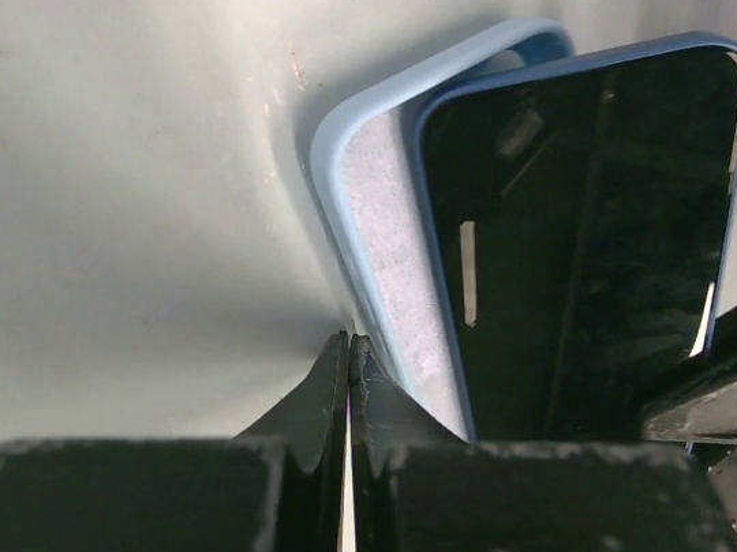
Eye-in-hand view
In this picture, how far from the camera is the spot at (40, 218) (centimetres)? 10.5 centimetres
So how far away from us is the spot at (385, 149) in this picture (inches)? 5.3 inches
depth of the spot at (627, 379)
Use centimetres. 16.7 centimetres
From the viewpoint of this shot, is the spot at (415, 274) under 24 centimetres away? yes
